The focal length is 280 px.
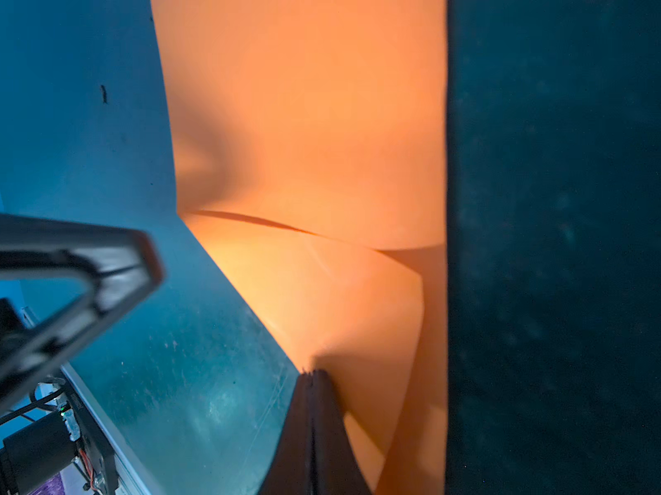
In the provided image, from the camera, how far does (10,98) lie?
250 millimetres

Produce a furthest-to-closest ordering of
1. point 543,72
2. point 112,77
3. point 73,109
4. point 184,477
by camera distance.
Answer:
point 184,477
point 73,109
point 112,77
point 543,72

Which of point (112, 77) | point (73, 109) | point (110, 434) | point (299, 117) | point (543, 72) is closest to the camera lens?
point (543, 72)

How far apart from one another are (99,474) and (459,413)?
1.330 feet

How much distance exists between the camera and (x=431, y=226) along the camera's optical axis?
67 mm

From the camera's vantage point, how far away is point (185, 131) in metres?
0.11

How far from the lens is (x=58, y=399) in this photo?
1.124ft

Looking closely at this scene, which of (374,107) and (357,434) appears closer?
(374,107)

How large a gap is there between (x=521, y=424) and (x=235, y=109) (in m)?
0.11

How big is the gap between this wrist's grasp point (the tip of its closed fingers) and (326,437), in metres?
0.03

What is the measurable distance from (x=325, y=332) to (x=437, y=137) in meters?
0.06

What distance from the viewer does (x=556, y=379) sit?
63mm

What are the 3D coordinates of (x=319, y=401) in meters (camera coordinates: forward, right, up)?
(0.079, -0.004, -0.040)

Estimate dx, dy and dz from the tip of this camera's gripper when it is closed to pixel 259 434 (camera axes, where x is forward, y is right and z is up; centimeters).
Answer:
(3.1, -2.4, -3.5)

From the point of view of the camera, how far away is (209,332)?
13.4 centimetres

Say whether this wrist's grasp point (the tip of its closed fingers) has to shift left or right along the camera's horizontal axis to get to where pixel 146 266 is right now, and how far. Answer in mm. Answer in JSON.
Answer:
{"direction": "left", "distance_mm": 37}

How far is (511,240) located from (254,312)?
88mm

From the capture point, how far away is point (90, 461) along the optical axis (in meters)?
0.31

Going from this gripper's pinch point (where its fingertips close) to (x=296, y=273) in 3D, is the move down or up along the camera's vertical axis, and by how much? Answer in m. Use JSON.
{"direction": "up", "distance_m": 0.037}

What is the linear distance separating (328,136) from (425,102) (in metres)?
0.02

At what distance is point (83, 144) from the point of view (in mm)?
170

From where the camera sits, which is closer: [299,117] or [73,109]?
[299,117]

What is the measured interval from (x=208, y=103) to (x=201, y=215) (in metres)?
0.04

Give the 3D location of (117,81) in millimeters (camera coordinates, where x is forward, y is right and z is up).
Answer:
(130, -111, 81)

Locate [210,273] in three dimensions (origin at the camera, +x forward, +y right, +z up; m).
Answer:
(0.122, -0.054, -0.011)

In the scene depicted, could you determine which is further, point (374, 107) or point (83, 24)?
point (83, 24)

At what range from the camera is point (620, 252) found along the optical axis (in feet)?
0.18
